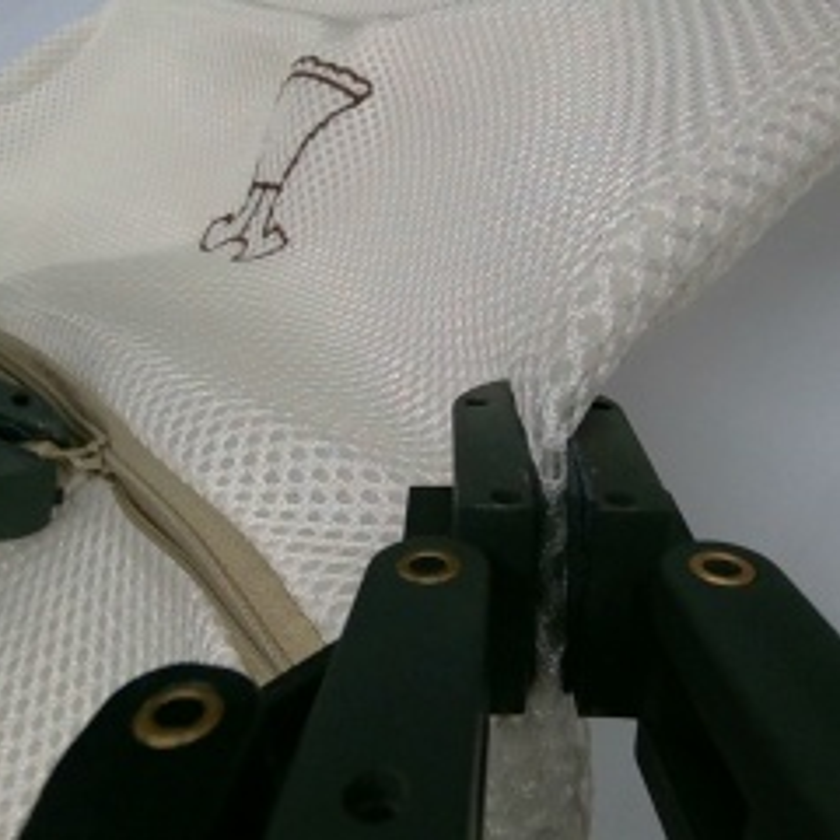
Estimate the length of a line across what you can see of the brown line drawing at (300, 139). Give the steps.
True size ≈ 7.3 cm
Opposite edges: (237, 261), (339, 65)
Size in the image = √((339 − 237)² + (261 − 65)²) = 221 px
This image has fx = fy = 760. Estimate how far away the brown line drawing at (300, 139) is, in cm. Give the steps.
Depth = focal length × true size ÷ size in the image = 760 × 7.3 ÷ 221 = 25.1 cm
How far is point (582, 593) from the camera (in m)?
0.081
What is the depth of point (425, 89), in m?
0.232
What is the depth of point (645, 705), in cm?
7.6
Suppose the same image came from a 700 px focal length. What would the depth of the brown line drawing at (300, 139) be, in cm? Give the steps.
Depth = focal length × true size ÷ size in the image = 700 × 7.3 ÷ 221 = 23.1 cm
